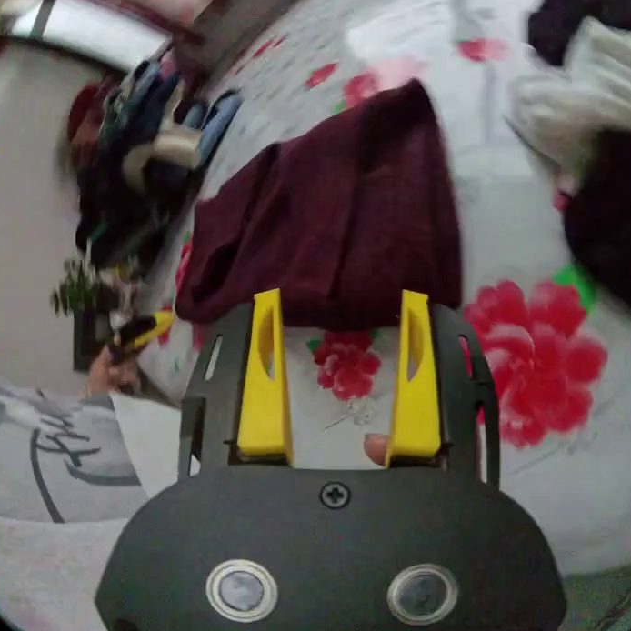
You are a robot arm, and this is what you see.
Query: Depth check: which is nearer the camera, the point at (263, 134) or the point at (542, 327)? Tell me briefly.
Result: The closer one is the point at (542, 327).
Query: Do you think the point at (546, 246) or the point at (503, 218) is closer to the camera? Tell me briefly.
Result: The point at (546, 246) is nearer the lens.
Query: What is the distance between the point at (542, 327) and the point at (253, 128), measured point to point? Tell me briefly.
Result: My estimate is 76.3 cm.
Query: Is the point at (253, 128) in excess of 100 cm from the lens? Yes or no?
Result: No.
Query: The point at (522, 156) or the point at (275, 117): which one is nearer the camera? Tell me briefly.
Result: The point at (522, 156) is closest.
Query: Distance from the point at (275, 117) to the point at (503, 218)? Tell me briefly.
Result: Looks like 57.8 cm.
Query: From the point at (263, 134), how far is the point at (522, 156)? Tell me briefly.
Result: roughly 57.1 cm
